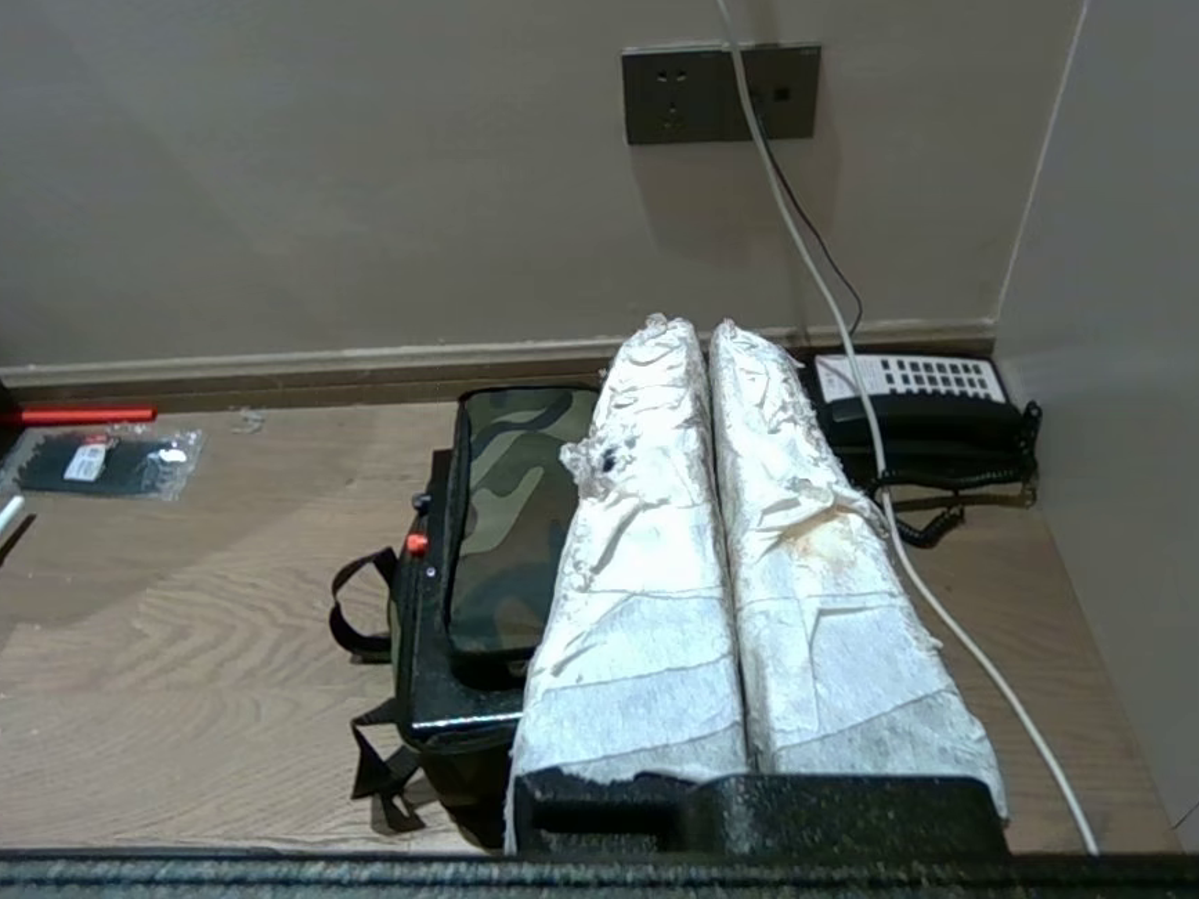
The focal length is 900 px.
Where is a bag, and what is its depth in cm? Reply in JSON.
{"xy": [472, 569], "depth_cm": 68.4}
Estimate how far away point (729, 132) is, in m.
0.83
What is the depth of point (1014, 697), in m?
0.77
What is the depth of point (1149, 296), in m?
0.69
